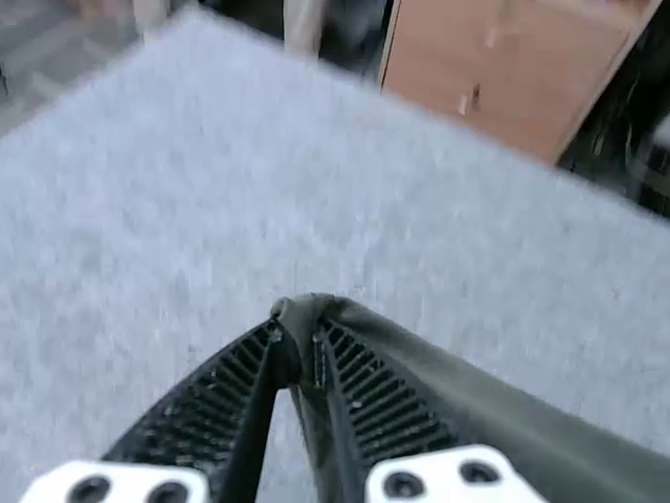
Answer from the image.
Along the viewing direction, how far away is point x=556, y=264, in m? Return JSON.
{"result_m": 0.44}
Along the viewing direction, how far away is point x=493, y=296, in m? Return JSON.
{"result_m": 0.42}
Along the viewing direction, how far away is point x=537, y=283, in m? Return JSON.
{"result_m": 0.43}
Along the viewing direction, how far away is point x=236, y=313, in m? Return JSON.
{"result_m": 0.41}
Along the viewing direction, how far away is point x=540, y=146, in m? Return JSON.
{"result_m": 1.26}
Along the viewing direction, how far away is point x=481, y=355, in m? Return JSON.
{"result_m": 0.39}
What is the distance between the camera and point x=48, y=136, in m? Return JSON.
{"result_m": 0.52}
